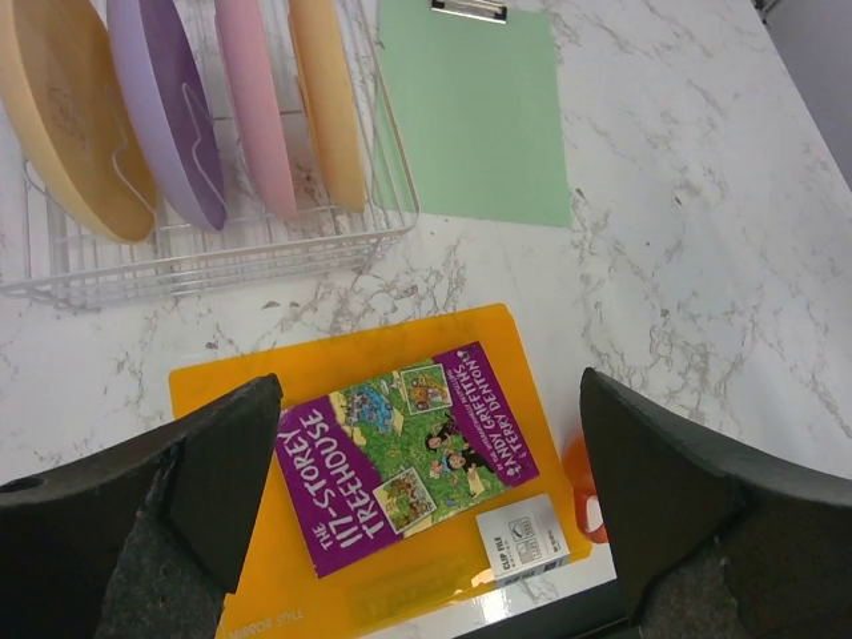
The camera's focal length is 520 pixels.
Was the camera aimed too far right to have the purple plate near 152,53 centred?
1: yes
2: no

1

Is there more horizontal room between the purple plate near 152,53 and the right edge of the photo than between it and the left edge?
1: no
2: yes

2

